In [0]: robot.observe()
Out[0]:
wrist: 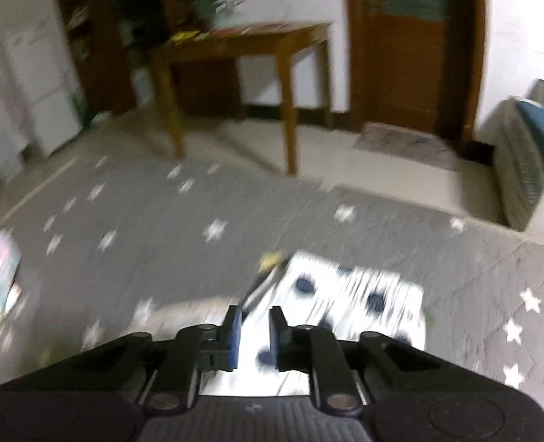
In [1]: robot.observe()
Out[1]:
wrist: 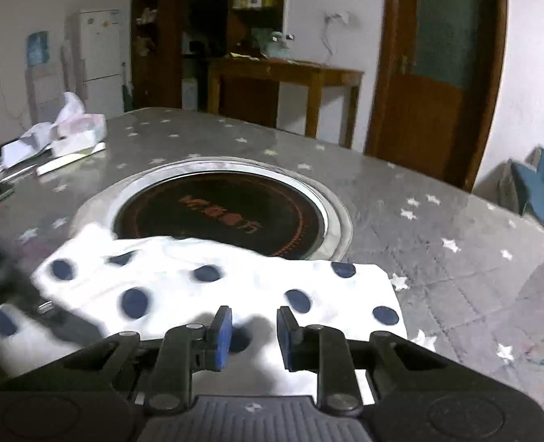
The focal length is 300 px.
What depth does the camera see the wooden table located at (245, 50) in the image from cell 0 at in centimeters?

117.2

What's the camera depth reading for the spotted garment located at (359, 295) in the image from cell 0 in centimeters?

23.0

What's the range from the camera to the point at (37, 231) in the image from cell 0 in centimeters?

36.9

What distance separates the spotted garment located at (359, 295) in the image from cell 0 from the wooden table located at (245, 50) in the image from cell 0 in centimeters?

125.5

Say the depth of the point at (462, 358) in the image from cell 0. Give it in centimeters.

19.0

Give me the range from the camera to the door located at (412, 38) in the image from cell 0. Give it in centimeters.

157.3

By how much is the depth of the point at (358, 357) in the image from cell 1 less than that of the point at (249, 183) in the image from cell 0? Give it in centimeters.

31.7

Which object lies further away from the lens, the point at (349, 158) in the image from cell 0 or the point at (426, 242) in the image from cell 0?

point at (349, 158) in the image from cell 0

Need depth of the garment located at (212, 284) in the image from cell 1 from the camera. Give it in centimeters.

18.4

